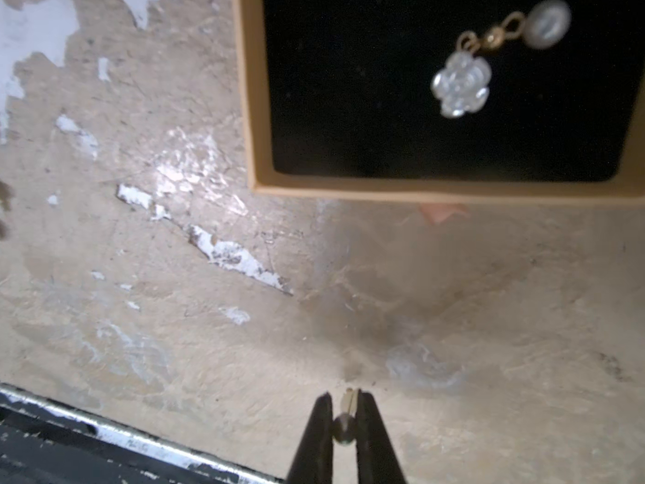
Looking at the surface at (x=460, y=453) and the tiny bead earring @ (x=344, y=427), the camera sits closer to the tiny bead earring @ (x=344, y=427).
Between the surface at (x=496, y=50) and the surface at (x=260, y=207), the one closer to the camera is the surface at (x=496, y=50).
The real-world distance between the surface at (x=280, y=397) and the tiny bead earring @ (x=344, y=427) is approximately 49 mm.
